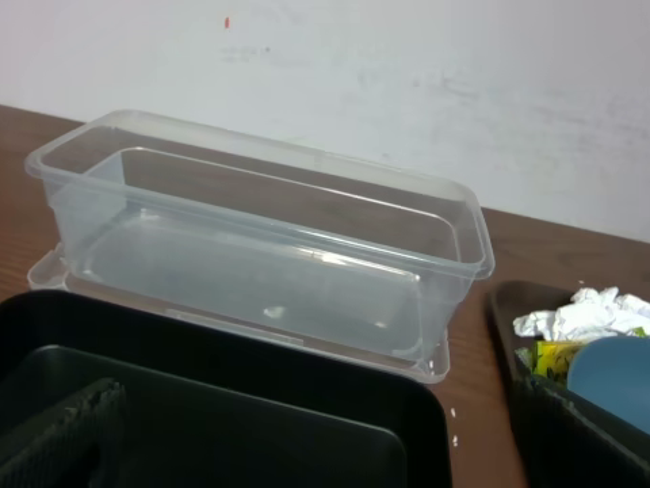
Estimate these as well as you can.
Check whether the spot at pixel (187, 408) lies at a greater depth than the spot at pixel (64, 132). No
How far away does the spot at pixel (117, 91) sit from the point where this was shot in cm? About 59.0 cm
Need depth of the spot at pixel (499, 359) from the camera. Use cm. About 36.1 cm
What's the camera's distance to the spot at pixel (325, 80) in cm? About 55.6 cm
